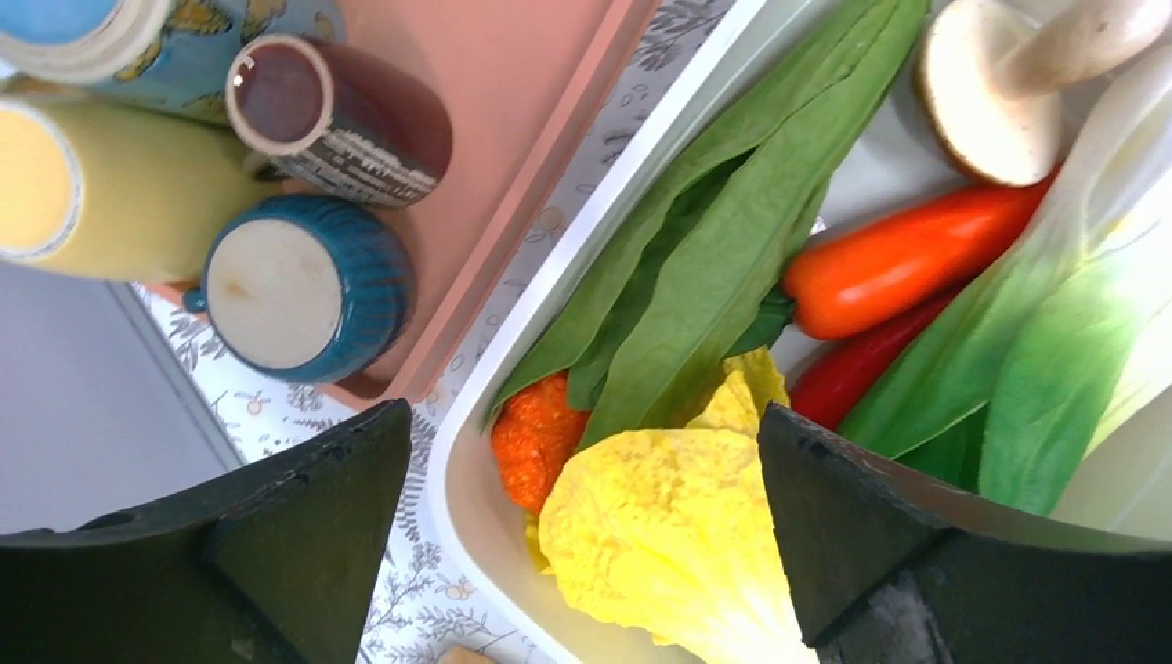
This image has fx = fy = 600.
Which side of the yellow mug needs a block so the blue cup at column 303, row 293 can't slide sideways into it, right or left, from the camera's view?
Right
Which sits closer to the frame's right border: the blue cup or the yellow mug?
The blue cup
